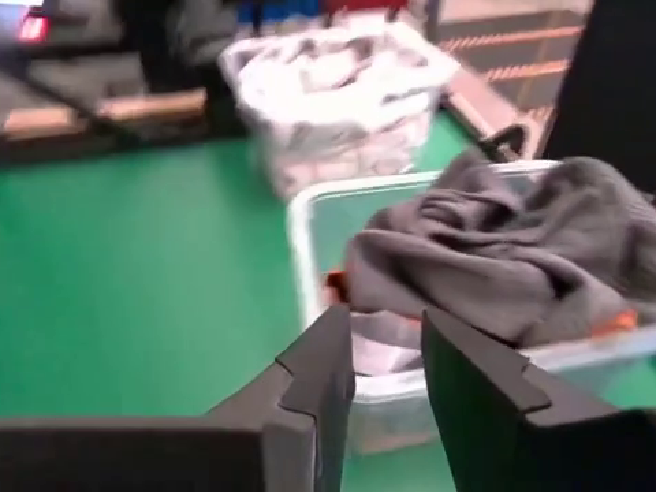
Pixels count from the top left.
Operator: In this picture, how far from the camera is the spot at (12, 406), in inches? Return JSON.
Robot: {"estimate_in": 14.4}
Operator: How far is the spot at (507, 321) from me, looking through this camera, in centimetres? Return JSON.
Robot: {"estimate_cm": 27.2}
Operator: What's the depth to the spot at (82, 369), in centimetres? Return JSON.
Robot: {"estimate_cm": 39.1}
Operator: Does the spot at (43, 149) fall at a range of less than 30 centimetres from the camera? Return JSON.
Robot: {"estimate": false}
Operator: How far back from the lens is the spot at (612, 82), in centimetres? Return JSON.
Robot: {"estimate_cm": 172.6}
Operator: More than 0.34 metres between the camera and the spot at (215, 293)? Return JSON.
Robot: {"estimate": true}
